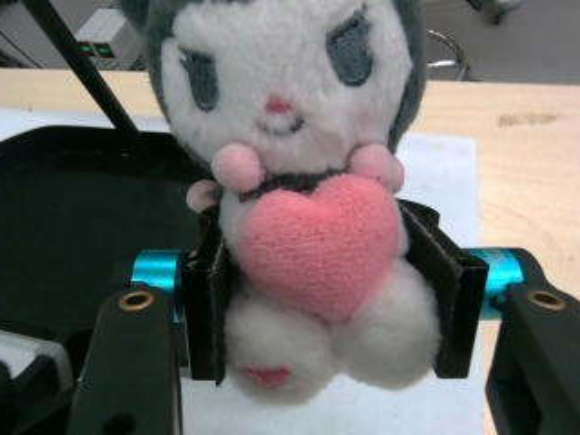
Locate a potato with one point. This photo doesn't show any potato.
